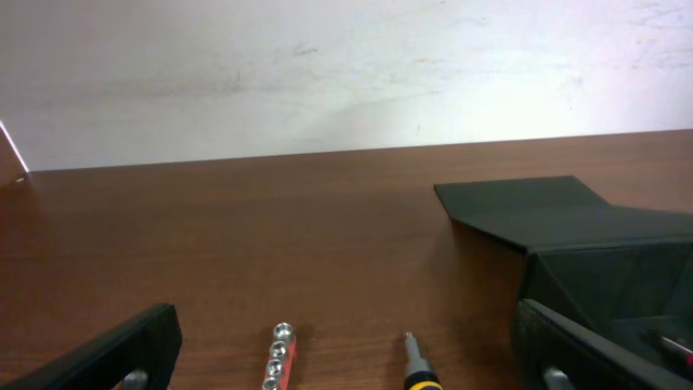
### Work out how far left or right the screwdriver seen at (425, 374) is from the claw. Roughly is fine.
2 inches right

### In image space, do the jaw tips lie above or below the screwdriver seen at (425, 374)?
above

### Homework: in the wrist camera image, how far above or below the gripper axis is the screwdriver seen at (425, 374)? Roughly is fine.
5 inches down

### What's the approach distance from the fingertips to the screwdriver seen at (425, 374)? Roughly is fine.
3 inches

